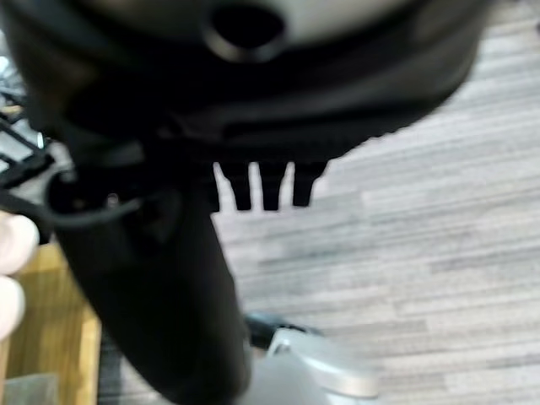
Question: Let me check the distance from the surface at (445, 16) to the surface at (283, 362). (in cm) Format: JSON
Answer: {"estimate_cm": 26.3}

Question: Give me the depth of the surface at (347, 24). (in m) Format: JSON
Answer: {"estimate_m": 0.041}

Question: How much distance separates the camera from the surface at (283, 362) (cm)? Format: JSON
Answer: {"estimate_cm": 23.8}

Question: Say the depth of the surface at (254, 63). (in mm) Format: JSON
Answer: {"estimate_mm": 44}

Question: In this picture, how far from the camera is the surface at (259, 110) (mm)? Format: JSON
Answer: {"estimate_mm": 49}

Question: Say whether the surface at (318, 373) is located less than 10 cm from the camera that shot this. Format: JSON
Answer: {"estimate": false}

